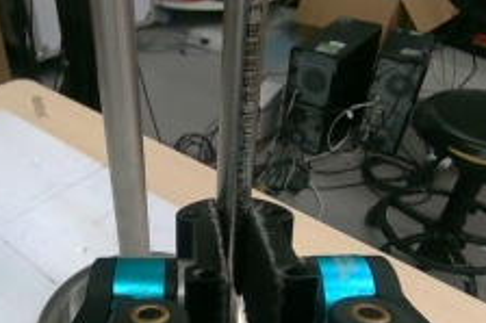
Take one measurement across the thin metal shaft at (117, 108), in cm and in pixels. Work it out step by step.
True size ≈ 1.7 cm
Opposite edges: (103, 110), (140, 107)
Size in pixels = √((140 − 103)² + (110 − 107)²) = 37 px
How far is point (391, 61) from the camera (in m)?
1.506
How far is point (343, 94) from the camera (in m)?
1.595
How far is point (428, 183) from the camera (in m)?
1.377
